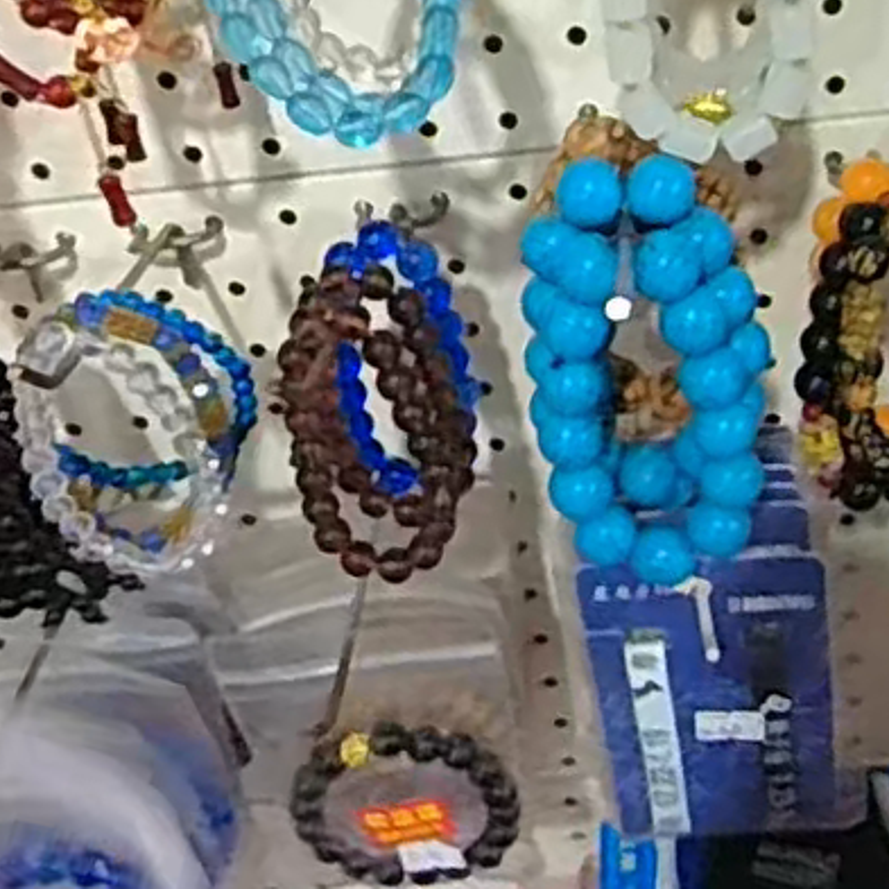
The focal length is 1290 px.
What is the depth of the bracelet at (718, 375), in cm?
33.0
